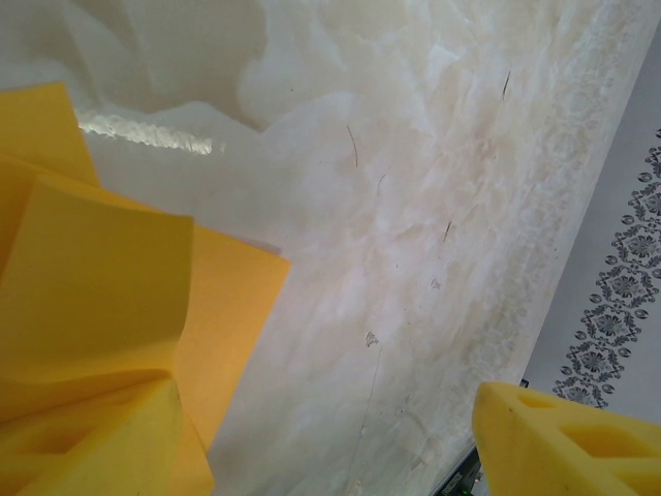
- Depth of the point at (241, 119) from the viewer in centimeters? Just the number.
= 8.7
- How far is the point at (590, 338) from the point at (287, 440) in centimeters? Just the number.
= 59.8
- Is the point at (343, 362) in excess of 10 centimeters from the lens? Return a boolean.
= true
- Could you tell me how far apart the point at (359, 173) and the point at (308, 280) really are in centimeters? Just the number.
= 3.6
